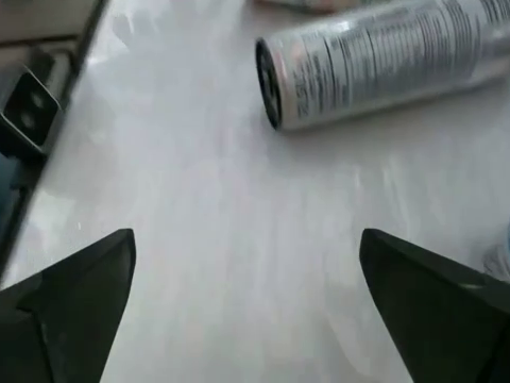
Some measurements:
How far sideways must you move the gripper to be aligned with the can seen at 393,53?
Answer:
Best guess: 7.8 cm to the right.
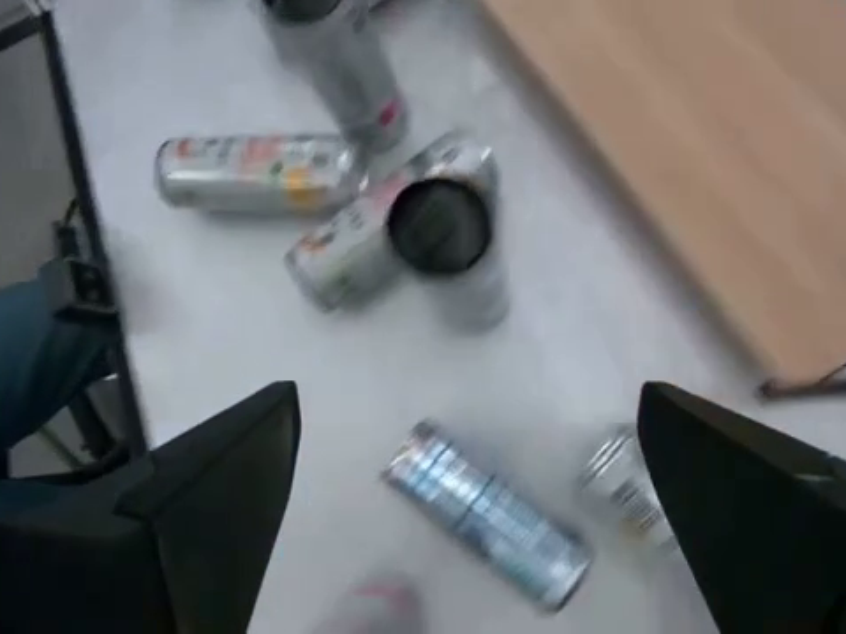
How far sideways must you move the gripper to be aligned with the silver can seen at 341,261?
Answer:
Best guess: 6.4 cm to the left.
